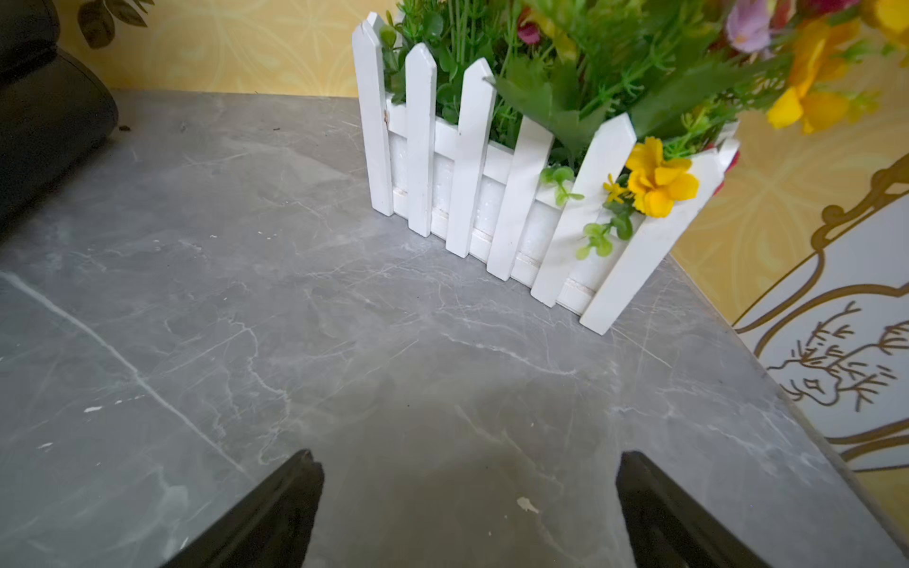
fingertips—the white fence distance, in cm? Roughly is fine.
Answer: 15 cm.
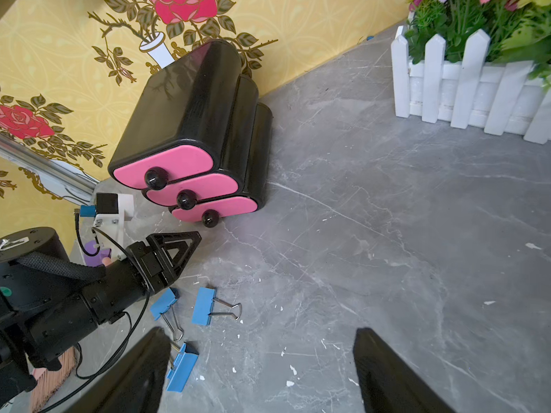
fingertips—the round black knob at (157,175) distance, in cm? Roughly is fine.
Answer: 28 cm.
